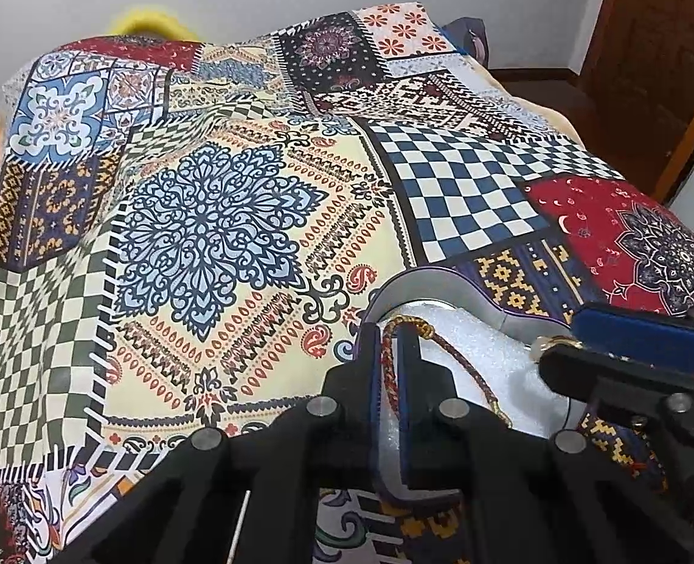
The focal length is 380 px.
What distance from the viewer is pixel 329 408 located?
82mm

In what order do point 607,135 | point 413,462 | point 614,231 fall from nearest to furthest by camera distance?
point 413,462, point 614,231, point 607,135

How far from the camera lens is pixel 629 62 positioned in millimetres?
1191

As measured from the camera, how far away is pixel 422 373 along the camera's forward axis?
95mm

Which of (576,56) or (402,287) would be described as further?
(576,56)

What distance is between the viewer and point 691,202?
765 millimetres

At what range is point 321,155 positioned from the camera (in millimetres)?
233

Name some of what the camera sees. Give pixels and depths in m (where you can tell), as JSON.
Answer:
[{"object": "wooden door", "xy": [691, 0]}, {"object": "patchwork bedspread", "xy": [222, 213], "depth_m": 0.204}, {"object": "purple-rimmed jewelry box", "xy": [441, 280], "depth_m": 0.161}, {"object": "red-and-gold braided bracelet", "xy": [475, 376]}]

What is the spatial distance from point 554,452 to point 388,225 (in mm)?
163

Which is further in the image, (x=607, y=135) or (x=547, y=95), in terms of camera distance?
(x=547, y=95)

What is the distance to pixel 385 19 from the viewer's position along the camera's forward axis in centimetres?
51.2

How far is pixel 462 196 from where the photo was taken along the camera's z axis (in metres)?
0.229

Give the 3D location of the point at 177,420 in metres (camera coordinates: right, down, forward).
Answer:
(-0.074, 0.061, 0.143)

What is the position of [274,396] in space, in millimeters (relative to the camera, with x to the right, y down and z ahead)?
(-32, 49, 154)

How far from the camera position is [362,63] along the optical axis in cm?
47.5

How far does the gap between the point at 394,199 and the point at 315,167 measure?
0.053 metres

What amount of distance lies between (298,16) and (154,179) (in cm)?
116.4

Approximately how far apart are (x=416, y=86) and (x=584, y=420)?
46.0 cm
